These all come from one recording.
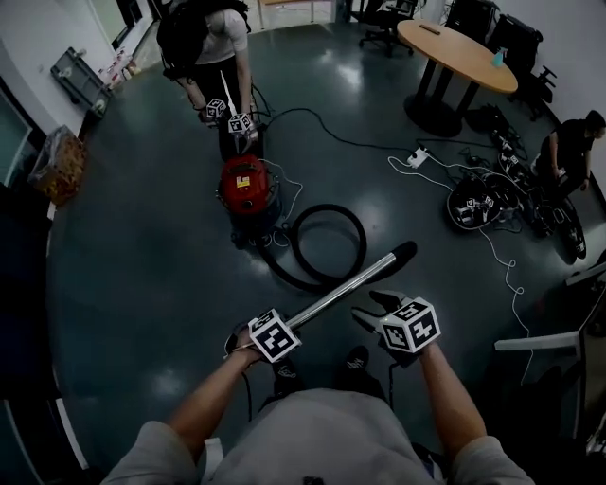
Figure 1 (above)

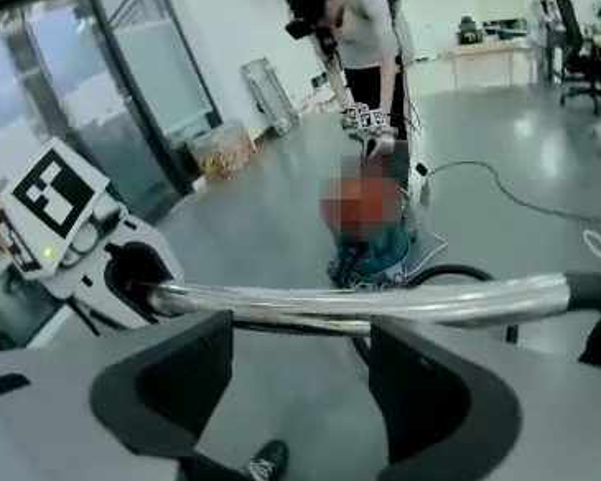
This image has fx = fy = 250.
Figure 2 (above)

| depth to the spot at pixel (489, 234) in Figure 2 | 40.1 inches. |
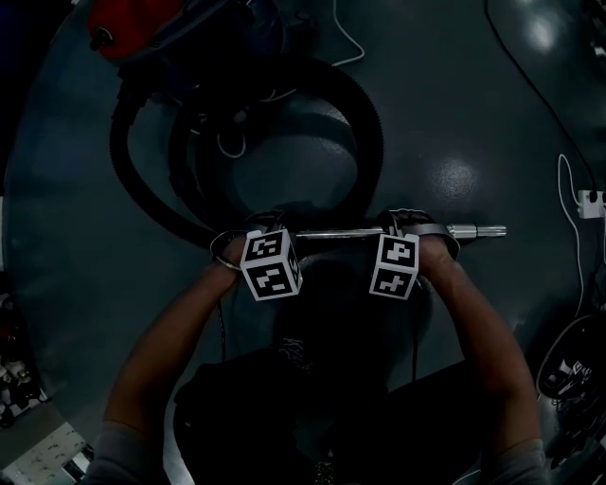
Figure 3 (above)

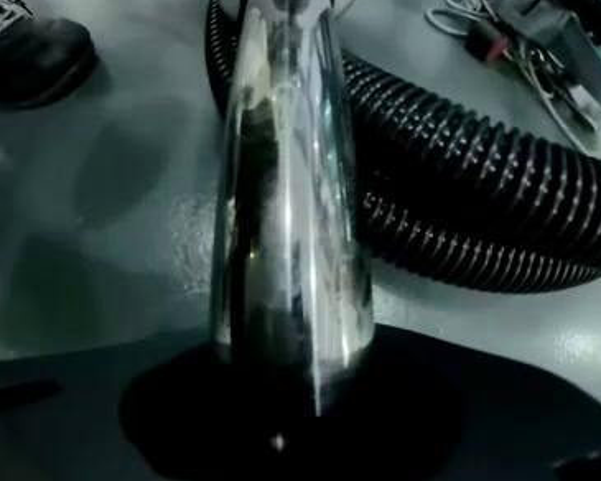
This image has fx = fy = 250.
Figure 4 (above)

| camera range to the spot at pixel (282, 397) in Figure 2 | 34.3 inches. |
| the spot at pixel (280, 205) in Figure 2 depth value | 74.9 inches. |
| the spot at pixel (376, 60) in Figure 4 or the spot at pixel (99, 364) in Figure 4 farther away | The spot at pixel (376, 60) in Figure 4. |
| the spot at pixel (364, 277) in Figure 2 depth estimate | 40.6 inches. |
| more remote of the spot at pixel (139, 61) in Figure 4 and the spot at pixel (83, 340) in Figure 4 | The spot at pixel (139, 61) in Figure 4. |
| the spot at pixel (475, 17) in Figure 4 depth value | 9.1 inches. |
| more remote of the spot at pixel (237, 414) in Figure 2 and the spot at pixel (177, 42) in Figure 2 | The spot at pixel (177, 42) in Figure 2. |
